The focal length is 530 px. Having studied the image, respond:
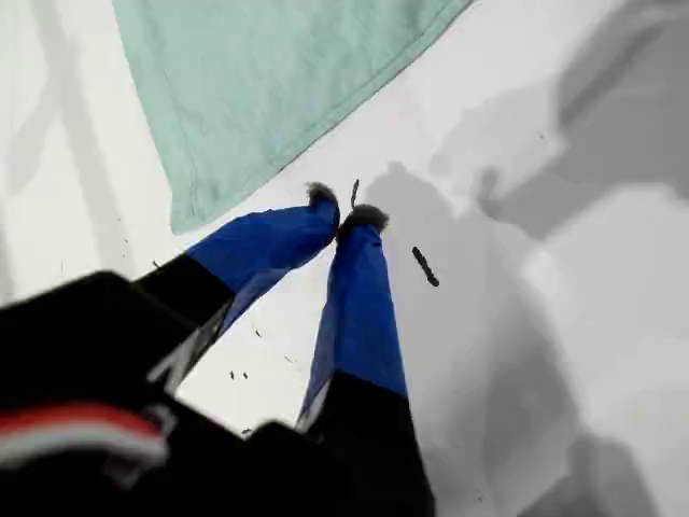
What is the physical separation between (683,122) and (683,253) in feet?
0.104

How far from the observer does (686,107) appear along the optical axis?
127 mm

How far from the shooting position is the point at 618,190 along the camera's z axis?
0.140m

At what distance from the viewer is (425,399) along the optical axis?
0.178 meters

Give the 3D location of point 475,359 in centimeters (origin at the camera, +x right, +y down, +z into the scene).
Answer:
(4.3, 3.2, 16.8)

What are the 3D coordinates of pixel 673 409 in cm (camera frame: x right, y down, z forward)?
(8.6, 3.9, 13.7)

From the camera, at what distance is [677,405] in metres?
0.137

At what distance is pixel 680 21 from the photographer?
0.414 feet

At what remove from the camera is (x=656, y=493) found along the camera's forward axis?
142mm

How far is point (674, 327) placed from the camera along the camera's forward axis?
0.444ft

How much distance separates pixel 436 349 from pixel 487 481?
0.045 meters

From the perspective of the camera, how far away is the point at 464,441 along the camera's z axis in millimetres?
173

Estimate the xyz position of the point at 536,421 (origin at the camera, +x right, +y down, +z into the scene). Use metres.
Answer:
(0.059, 0.049, 0.160)

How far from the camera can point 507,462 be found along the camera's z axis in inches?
6.57

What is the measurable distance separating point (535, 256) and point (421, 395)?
61mm
